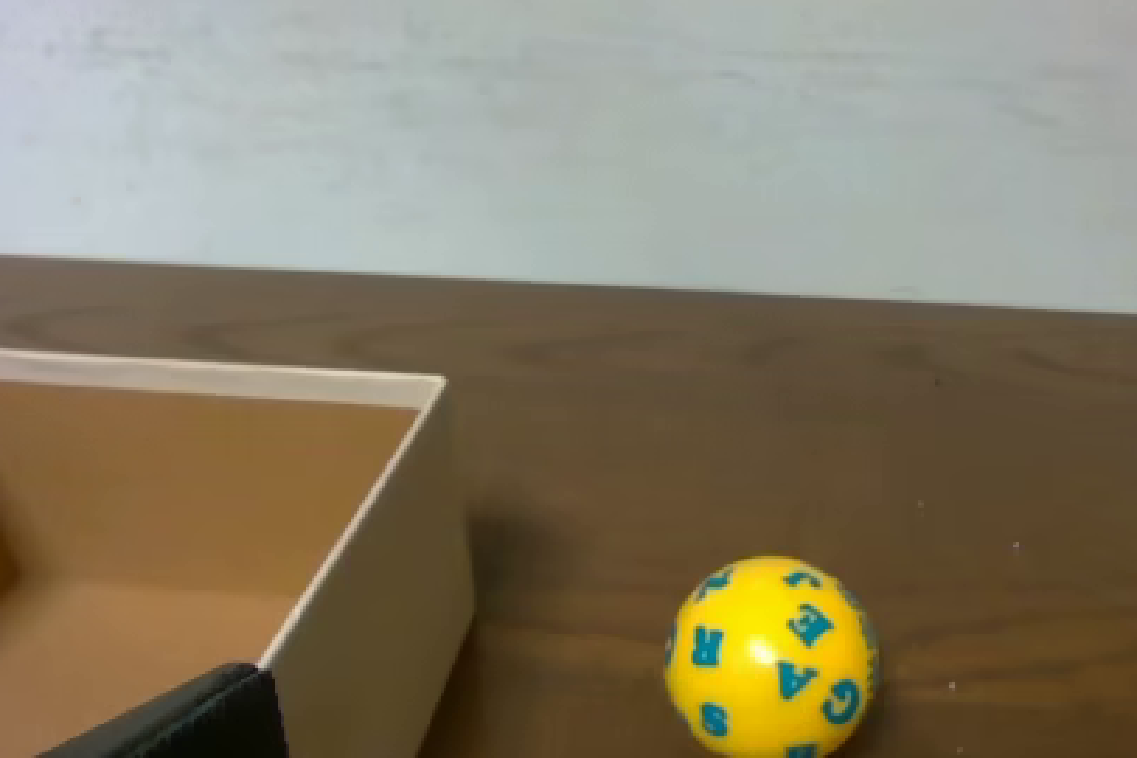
The camera is separated from the yellow ball by 26 centimetres.
A gripper closing on the yellow ball needs an opening of about 6 centimetres.
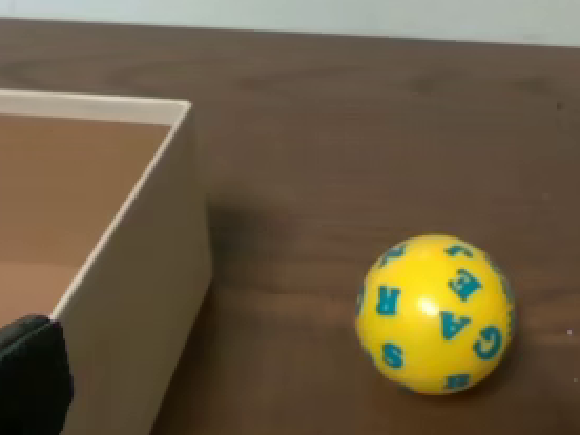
The camera is separated from the yellow ball by 26 centimetres.
